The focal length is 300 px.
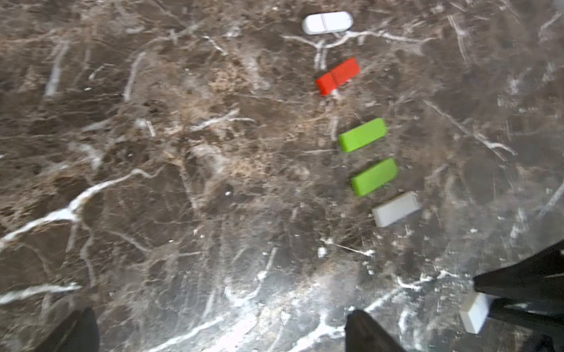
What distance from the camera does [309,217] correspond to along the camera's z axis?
0.965ft

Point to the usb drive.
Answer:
(473, 313)

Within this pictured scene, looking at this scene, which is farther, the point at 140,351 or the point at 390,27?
the point at 390,27

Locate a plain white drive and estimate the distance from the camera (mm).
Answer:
(396, 208), 347 mm

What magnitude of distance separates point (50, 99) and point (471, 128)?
47.3cm

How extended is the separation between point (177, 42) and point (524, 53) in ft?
1.760

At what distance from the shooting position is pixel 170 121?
23.0 cm

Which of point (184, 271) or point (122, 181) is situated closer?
point (122, 181)

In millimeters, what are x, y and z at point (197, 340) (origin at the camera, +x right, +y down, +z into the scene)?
(-65, 116, 228)

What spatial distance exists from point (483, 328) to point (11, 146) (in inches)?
19.59

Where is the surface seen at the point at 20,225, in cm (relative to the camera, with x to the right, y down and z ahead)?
(-17.0, 3.1, 16.9)

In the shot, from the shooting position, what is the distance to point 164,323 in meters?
0.216

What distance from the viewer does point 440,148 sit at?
1.330ft

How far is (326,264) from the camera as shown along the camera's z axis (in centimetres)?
30.0

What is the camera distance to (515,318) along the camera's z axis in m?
0.299

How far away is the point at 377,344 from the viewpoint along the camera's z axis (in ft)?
0.284

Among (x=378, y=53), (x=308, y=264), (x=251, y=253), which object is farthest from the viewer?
(x=378, y=53)

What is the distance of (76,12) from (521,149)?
56.7cm

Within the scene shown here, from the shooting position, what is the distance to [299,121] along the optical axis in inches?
11.76
